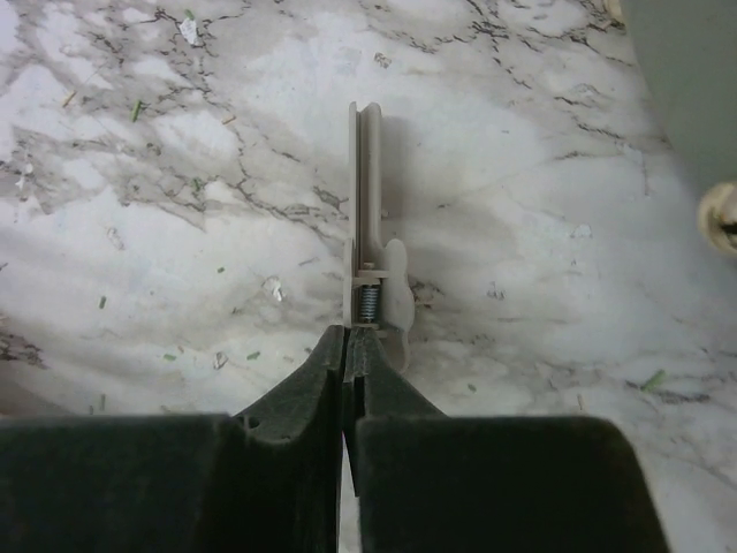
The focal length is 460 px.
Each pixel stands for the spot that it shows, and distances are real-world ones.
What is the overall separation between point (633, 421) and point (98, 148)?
0.27 meters

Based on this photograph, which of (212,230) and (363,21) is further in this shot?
(212,230)

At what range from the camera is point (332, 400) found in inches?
3.57

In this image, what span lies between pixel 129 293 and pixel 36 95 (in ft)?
0.36

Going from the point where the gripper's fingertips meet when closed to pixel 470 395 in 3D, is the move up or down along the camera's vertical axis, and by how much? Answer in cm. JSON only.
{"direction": "down", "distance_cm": 3.2}

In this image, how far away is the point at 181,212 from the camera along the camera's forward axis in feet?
0.69

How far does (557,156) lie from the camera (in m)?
0.18

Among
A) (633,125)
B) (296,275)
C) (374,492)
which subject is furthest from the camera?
(296,275)

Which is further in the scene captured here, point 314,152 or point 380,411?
point 314,152

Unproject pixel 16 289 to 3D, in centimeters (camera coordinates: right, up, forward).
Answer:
(-18.7, -0.6, 23.6)

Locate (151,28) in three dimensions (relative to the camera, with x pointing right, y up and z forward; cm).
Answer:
(-10.1, 11.5, 20.6)

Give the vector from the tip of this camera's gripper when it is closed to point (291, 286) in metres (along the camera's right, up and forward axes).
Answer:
(-0.029, 0.015, 0.055)

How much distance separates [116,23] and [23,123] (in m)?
0.07

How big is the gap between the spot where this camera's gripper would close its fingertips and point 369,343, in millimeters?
27

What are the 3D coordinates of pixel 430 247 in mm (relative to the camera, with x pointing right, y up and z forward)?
(25, 13, 190)

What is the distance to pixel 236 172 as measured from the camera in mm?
204

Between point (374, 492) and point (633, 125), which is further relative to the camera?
point (633, 125)

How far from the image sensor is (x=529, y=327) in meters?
0.18

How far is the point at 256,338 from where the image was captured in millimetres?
211

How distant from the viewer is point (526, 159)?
17.9 centimetres

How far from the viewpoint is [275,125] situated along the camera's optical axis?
0.651ft

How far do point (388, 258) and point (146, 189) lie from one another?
125mm

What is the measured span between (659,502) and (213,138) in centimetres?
24.5

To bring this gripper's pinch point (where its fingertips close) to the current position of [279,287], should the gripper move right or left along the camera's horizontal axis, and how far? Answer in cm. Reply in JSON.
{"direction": "left", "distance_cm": 3.5}

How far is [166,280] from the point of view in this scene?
217 millimetres

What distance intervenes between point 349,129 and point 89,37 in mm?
141

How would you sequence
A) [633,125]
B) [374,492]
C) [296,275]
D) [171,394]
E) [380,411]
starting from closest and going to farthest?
[374,492]
[380,411]
[633,125]
[296,275]
[171,394]
